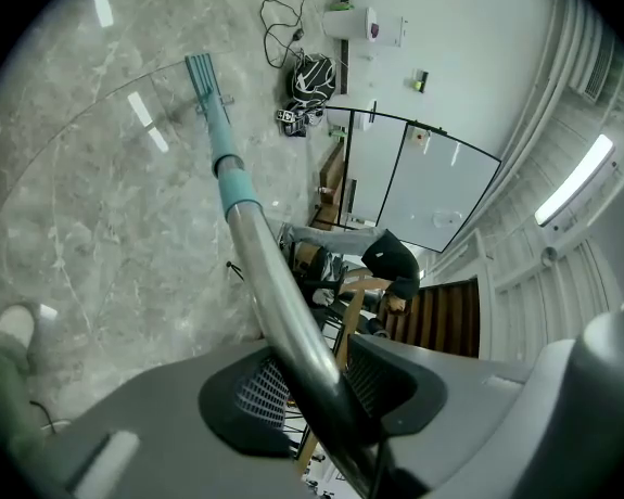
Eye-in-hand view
> What distance is the spot at (203, 295) from the camera at?
A: 0.51 meters
B: 0.74 meters
B
> Depth of the spot at (425, 210) from the viewer?
A: 2.46 meters
B: 1.41 meters
B
> The spot at (374, 299) — depth?
A: 1.31 meters
B: 2.81 meters
B
